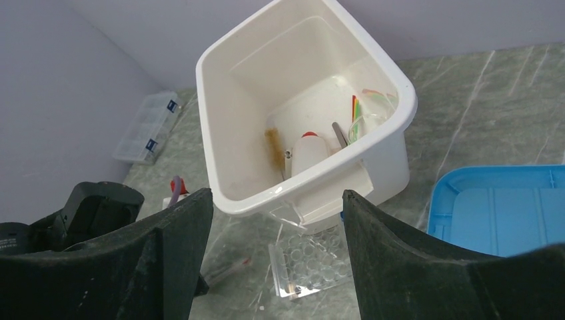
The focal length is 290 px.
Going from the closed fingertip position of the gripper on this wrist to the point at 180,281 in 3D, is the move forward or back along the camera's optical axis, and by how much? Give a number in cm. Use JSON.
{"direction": "back", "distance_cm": 4.3}

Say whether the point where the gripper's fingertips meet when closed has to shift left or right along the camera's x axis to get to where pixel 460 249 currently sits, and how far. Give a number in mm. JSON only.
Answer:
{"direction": "right", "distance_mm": 50}

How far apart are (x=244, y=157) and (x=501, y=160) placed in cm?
33.6

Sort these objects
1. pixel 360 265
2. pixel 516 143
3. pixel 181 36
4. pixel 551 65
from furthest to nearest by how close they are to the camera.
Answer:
pixel 181 36 → pixel 551 65 → pixel 516 143 → pixel 360 265

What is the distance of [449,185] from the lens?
14.44 inches

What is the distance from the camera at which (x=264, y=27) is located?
474mm

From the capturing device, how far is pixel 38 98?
0.618m

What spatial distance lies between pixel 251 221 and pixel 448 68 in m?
0.409

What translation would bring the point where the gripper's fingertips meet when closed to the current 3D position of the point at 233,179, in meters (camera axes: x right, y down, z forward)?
(-0.059, 0.006, 0.199)

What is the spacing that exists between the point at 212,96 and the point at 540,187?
43.5 centimetres

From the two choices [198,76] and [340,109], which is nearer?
[198,76]

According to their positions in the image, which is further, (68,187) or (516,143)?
(68,187)

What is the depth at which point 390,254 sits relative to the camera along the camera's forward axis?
0.261 ft

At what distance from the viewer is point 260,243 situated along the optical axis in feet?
1.534

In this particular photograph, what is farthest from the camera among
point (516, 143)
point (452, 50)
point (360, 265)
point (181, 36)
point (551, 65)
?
point (181, 36)

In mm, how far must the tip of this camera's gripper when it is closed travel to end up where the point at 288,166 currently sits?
304

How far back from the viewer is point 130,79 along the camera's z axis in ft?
2.580

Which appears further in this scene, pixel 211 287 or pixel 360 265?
pixel 211 287

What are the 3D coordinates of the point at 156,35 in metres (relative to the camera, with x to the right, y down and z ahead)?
(-0.305, -0.285, 0.666)

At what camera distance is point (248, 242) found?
47.9cm

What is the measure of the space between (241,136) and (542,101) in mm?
413

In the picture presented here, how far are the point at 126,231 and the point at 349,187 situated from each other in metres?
0.229

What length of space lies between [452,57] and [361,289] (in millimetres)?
481

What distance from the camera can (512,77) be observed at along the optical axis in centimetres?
40.6

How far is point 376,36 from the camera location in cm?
48.9

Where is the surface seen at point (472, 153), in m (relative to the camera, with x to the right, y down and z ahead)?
(0.245, -0.007, 0.382)

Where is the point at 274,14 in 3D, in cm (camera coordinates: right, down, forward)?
(-2.2, -23.2, 46.3)
